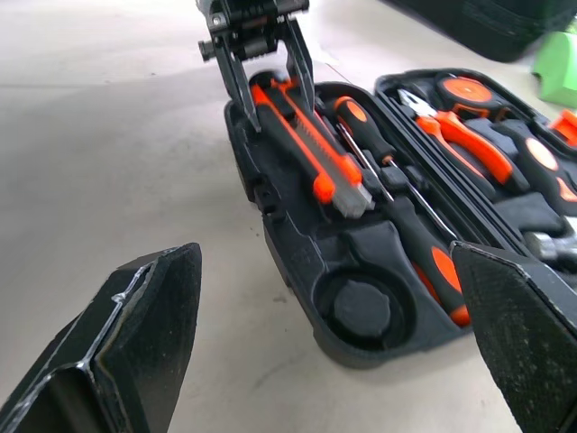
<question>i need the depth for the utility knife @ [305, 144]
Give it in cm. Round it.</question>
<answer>25 cm</answer>
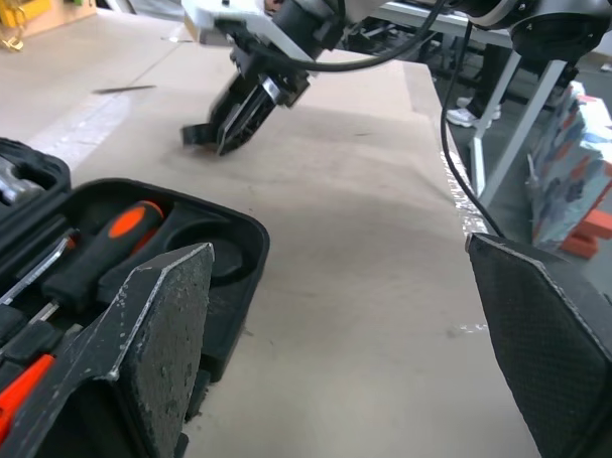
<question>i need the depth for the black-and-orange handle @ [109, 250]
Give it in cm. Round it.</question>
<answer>23 cm</answer>
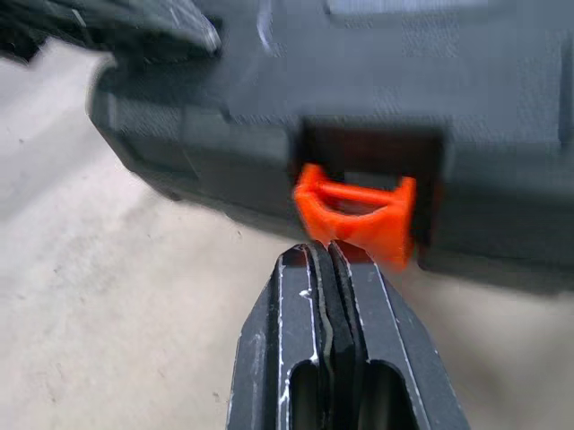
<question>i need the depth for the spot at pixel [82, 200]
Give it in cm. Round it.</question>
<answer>19 cm</answer>
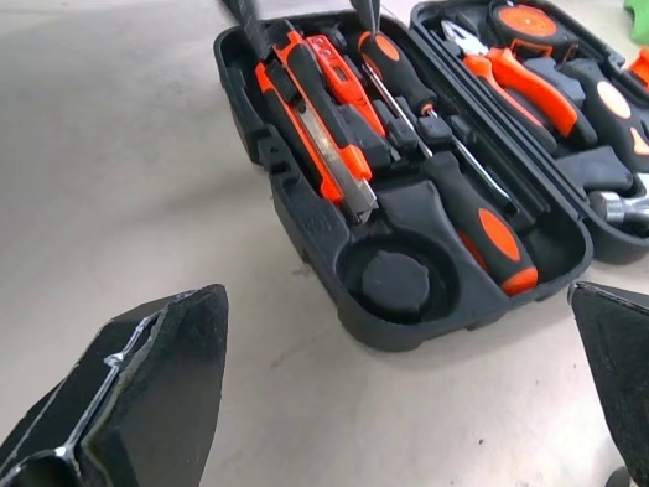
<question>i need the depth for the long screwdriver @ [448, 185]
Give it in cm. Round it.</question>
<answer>26 cm</answer>
